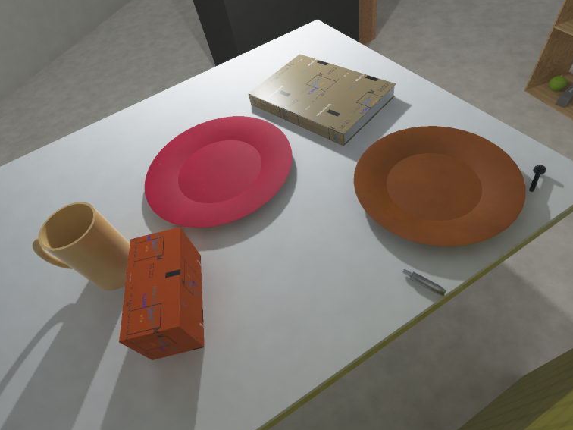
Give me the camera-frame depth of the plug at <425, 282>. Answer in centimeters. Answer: 40 cm.
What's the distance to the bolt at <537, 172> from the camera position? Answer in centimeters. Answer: 47 cm.
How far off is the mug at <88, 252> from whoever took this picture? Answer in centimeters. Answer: 41 cm.
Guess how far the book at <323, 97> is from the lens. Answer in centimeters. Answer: 62 cm.
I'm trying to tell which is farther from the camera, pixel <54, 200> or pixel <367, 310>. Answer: Pixel <54, 200>.
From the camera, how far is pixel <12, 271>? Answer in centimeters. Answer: 53 cm.
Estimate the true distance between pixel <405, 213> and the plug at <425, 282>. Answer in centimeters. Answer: 11 cm.
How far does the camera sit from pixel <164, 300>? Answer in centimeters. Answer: 37 cm.
